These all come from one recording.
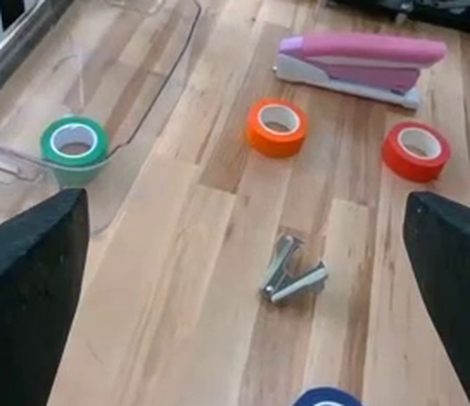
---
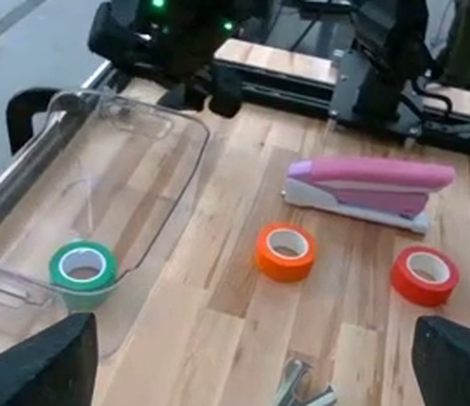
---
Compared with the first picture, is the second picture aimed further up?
yes
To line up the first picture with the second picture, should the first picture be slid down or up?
down
